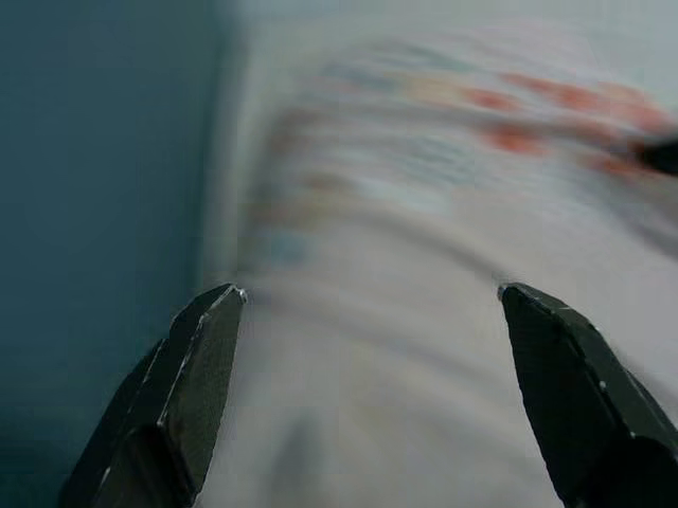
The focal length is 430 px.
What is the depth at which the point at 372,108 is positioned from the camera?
39.4 centimetres

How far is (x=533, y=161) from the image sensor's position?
332 millimetres

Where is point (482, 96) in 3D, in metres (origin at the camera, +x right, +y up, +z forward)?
(0.124, 0.139, 0.389)

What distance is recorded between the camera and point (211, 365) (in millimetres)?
87

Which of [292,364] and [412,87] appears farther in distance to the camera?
[412,87]

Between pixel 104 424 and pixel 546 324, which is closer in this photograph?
pixel 104 424

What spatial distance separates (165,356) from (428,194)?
0.251 meters

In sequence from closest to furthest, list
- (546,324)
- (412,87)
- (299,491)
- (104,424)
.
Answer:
(104,424) → (546,324) → (299,491) → (412,87)

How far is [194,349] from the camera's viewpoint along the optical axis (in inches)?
3.11

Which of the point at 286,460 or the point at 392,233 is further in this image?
the point at 392,233

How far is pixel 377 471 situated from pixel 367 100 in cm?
32.1

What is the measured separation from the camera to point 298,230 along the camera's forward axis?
290 mm

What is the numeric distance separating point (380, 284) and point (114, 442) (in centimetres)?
19.8

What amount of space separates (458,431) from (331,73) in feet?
1.353

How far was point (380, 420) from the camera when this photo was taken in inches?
8.21

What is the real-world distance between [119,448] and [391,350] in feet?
0.579

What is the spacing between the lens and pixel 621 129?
37.4 cm

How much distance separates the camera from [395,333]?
23.3 cm

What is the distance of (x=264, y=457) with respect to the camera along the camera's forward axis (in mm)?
207

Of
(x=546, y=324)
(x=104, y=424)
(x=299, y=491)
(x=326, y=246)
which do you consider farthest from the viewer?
(x=326, y=246)

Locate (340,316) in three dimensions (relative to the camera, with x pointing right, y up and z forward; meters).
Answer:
(-0.002, -0.036, 0.244)

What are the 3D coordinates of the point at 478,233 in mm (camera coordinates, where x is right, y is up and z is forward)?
(86, 12, 278)
